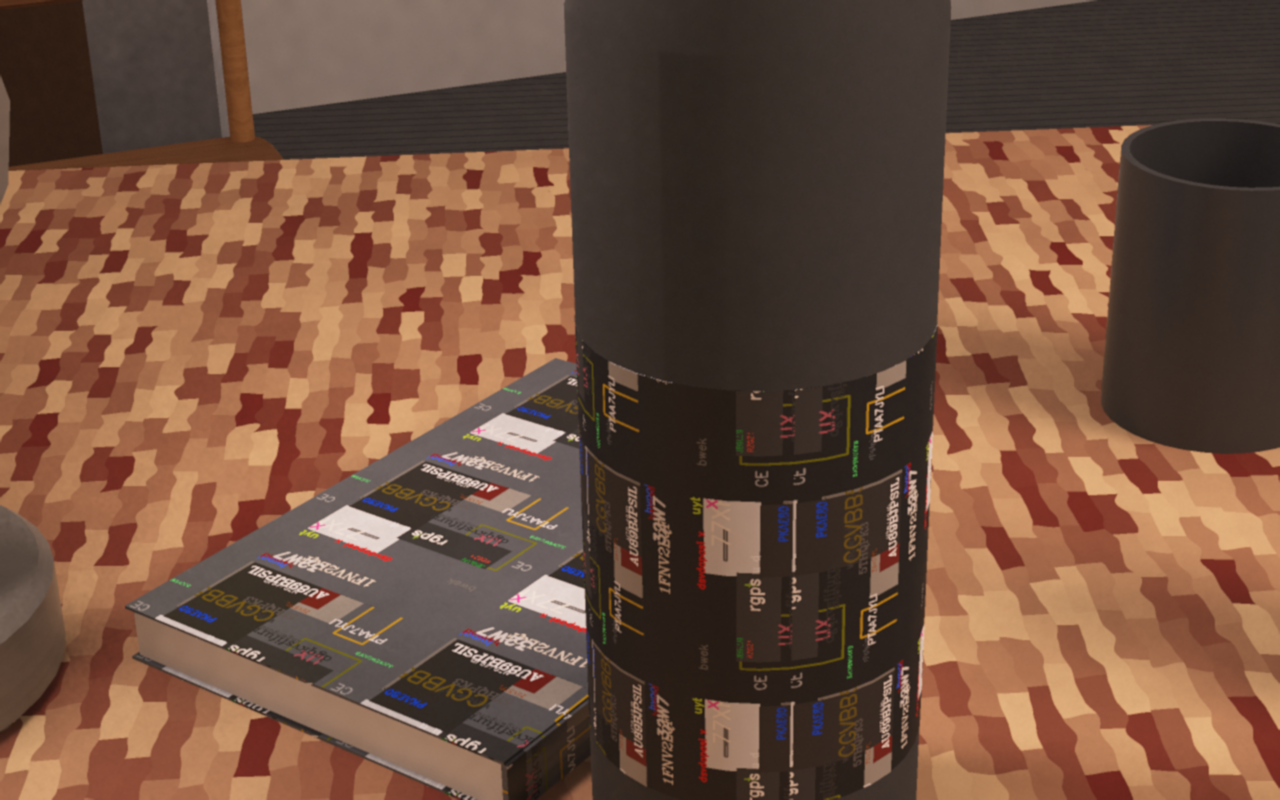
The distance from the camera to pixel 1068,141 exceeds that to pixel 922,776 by 50.0 cm.
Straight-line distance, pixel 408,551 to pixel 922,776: 18.6 cm.
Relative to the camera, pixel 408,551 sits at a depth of 68.9 cm.
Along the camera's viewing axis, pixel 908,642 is 53.0 cm out.
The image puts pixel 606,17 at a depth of 46.0 cm.
